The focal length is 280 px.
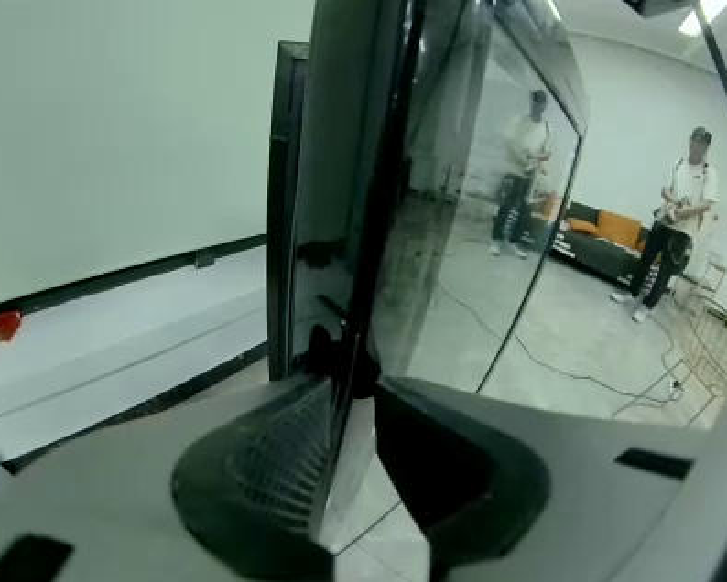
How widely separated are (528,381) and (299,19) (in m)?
1.959

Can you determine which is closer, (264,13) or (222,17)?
(222,17)

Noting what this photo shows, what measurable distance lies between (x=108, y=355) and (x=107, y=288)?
303 millimetres

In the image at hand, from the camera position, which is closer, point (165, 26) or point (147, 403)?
point (165, 26)

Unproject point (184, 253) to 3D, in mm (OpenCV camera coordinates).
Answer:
(-705, -126, 962)

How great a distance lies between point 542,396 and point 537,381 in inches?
3.81

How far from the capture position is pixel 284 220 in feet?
1.089

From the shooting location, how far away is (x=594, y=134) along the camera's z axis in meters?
2.311

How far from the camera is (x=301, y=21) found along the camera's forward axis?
0.720m

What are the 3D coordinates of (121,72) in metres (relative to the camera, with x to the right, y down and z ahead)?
(-0.658, -0.557, 0.439)

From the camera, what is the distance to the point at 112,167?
56.4 centimetres

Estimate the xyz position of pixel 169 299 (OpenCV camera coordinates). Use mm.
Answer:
(-660, 50, 836)

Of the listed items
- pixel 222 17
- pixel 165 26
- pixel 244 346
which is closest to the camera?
pixel 165 26

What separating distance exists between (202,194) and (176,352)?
0.548 meters

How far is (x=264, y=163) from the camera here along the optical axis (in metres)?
0.961

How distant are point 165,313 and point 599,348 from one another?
2438 millimetres

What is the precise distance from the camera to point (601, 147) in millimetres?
2329

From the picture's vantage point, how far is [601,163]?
2416 mm

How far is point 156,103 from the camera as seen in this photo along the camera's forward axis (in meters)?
0.562

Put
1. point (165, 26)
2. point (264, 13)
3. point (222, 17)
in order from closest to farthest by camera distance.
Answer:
point (165, 26) < point (222, 17) < point (264, 13)

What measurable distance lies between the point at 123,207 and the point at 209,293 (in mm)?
408

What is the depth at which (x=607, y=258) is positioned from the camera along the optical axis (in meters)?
2.442

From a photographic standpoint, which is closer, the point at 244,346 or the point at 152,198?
the point at 152,198
